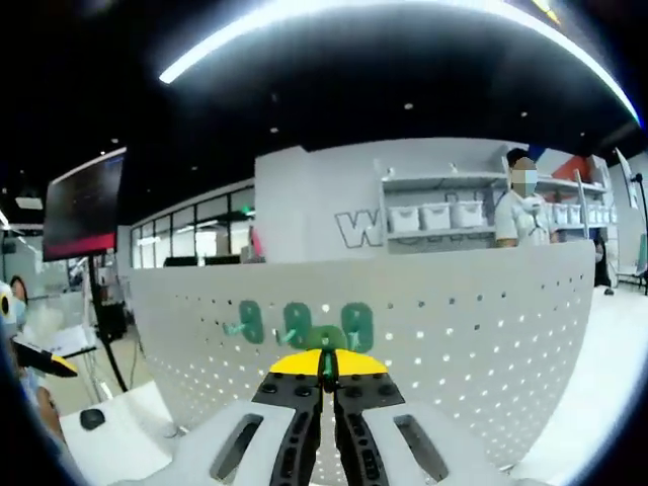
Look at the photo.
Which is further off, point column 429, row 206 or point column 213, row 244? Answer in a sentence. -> In this photo, of point column 429, row 206 and point column 213, row 244, the more distant one is point column 213, row 244.
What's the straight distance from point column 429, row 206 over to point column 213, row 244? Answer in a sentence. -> The straight-line distance between point column 429, row 206 and point column 213, row 244 is 3.9 metres.
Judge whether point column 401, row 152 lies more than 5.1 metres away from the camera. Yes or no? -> No.
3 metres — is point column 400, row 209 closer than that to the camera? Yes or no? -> Yes.
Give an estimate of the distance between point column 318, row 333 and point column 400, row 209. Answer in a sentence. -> The straight-line distance between point column 318, row 333 and point column 400, row 209 is 2.0 metres.
